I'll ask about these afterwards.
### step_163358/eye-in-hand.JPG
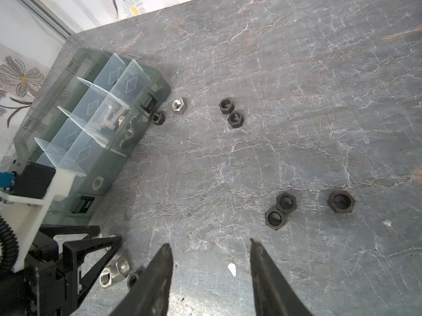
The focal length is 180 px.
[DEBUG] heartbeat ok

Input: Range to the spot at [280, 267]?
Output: Somewhere near 198 millimetres.
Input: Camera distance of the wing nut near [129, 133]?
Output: Around 300 millimetres.
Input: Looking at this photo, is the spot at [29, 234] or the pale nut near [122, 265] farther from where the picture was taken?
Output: The farther one is the pale nut near [122, 265].
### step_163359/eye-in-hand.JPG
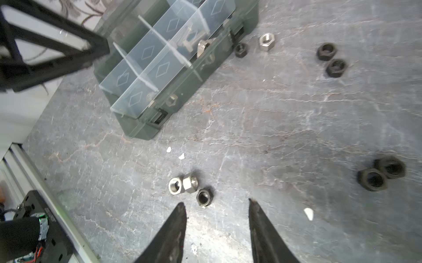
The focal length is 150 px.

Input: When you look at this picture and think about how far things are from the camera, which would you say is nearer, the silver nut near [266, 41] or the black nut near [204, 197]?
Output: the black nut
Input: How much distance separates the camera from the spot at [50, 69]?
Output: Approximately 115 millimetres.
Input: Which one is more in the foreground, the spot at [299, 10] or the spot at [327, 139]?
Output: The spot at [327, 139] is nearer.
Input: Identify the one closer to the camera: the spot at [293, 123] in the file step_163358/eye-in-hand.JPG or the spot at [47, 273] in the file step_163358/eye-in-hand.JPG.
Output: The closer one is the spot at [47, 273] in the file step_163358/eye-in-hand.JPG.
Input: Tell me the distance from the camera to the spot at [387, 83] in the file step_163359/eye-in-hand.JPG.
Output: 187 millimetres from the camera.
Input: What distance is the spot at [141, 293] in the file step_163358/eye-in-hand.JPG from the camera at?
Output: Around 63 millimetres.
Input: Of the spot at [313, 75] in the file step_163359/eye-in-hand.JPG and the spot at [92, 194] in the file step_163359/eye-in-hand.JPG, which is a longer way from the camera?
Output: The spot at [92, 194] in the file step_163359/eye-in-hand.JPG lies farther out.
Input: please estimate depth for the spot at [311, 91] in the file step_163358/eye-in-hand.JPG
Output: Around 243 millimetres.
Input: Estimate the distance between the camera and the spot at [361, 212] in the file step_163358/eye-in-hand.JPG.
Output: Roughly 187 millimetres from the viewpoint.
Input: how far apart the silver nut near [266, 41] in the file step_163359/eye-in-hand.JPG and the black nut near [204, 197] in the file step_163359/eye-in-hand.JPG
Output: 260 millimetres
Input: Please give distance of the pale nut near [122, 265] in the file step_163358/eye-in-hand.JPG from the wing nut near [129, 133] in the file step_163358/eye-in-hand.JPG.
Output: It's about 186 millimetres.
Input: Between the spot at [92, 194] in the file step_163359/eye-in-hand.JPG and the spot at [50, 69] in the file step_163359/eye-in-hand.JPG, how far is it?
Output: Just about 271 millimetres.
